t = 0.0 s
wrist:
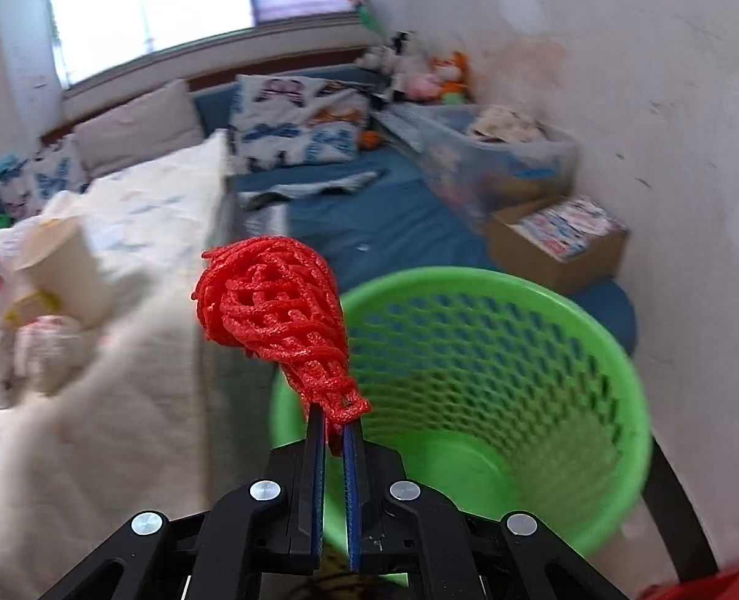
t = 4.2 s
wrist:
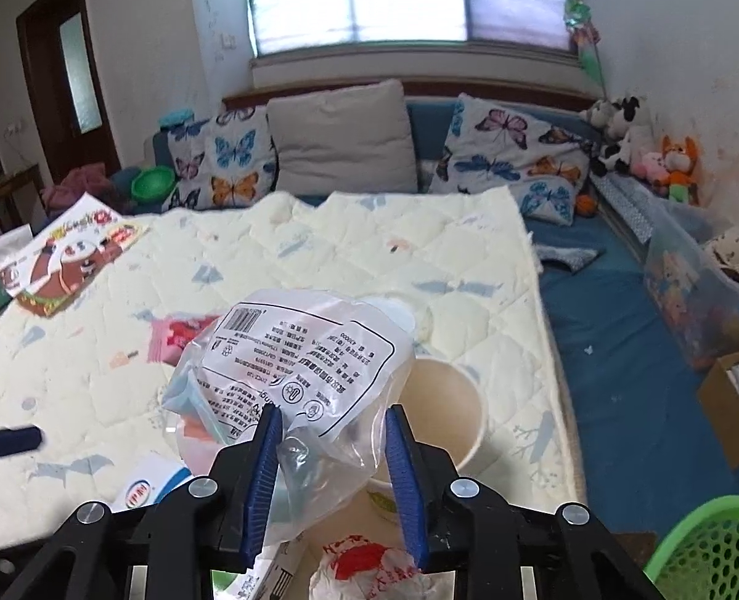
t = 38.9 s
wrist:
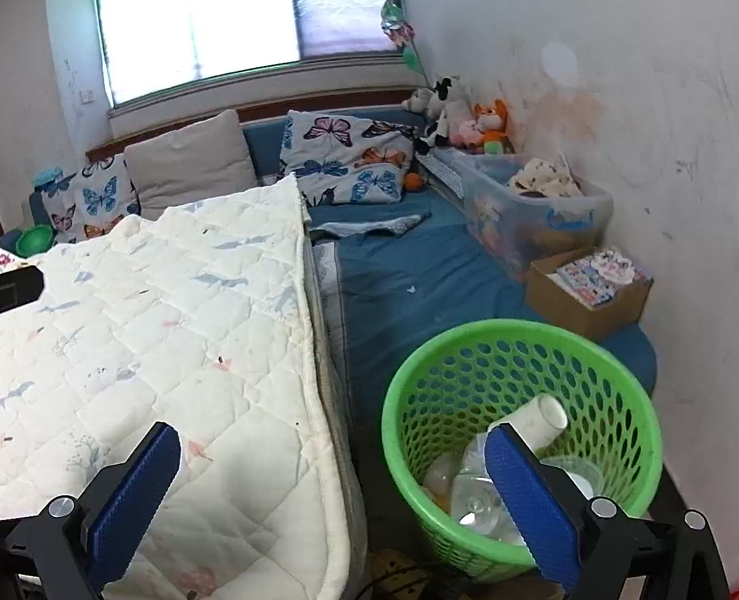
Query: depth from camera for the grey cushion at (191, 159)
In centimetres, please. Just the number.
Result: 150.3
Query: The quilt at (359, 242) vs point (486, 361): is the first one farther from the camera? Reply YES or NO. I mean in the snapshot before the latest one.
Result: YES
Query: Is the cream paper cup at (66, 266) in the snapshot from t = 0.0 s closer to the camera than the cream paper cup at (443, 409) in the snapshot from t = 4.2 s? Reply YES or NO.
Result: NO
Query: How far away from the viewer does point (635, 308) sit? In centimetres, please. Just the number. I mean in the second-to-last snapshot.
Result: 81.3
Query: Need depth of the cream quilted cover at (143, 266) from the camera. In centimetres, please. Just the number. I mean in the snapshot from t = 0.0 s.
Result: 32.5
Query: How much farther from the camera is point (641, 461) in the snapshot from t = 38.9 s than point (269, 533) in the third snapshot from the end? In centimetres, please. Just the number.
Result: 19.2
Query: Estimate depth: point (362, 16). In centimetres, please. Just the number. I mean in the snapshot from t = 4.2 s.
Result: 188.0
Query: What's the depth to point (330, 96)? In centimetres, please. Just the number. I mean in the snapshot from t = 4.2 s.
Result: 143.7
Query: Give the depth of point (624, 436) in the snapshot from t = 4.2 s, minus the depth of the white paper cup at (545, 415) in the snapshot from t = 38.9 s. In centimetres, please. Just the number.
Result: 15.5
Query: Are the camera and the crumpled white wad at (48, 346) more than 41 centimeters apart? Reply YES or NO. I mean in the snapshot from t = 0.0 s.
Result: NO
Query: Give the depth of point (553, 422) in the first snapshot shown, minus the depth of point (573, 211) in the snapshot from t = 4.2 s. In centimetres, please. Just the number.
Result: -92.1
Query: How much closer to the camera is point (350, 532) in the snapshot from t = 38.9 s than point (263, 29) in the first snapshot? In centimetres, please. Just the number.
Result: 164.9
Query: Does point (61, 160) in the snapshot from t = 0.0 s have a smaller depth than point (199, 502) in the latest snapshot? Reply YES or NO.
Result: NO
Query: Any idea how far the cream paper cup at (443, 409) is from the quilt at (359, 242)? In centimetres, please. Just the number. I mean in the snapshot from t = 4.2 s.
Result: 32.3
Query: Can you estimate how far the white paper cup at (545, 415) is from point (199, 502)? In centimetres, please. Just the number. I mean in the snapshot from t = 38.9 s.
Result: 35.9
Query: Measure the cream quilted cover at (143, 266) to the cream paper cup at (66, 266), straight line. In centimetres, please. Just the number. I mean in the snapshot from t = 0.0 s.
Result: 10.3
